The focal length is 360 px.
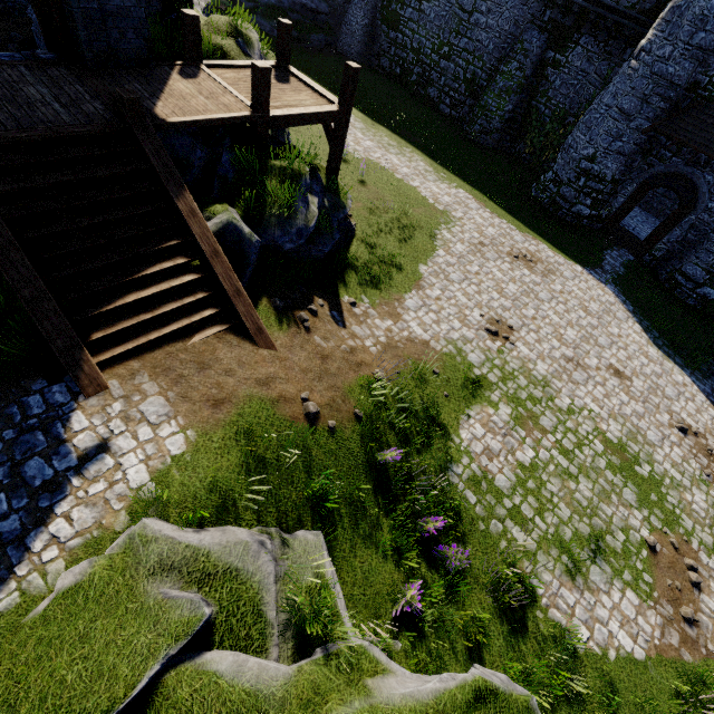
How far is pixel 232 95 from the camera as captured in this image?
908cm

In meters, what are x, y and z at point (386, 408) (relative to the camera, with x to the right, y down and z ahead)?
(0.75, 1.31, 9.04)

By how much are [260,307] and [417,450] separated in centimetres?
518

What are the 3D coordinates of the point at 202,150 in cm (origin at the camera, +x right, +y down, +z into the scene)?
(-363, -486, 838)

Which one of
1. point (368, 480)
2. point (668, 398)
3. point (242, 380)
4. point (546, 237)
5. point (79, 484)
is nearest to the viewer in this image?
point (79, 484)

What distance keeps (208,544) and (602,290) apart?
18.4 m

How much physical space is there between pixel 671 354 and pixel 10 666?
796 inches

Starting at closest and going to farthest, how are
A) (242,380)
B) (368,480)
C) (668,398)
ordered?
(242,380) < (368,480) < (668,398)

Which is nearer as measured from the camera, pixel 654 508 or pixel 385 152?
pixel 654 508

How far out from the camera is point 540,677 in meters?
6.84

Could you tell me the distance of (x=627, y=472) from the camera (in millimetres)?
10281

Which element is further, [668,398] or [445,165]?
[445,165]

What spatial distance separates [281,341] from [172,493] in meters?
3.76

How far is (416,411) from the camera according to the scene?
9.61 m

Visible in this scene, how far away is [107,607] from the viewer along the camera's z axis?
4148mm

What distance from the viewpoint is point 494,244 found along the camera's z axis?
1600 centimetres

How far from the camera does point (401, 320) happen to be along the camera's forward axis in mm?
11617

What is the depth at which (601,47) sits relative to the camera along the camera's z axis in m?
19.1

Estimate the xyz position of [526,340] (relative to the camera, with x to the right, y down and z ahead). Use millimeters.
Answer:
(5977, -572, 12625)

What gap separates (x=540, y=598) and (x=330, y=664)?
5.44 meters

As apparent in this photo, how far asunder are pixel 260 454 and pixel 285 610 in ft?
7.92

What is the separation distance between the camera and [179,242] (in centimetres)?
721
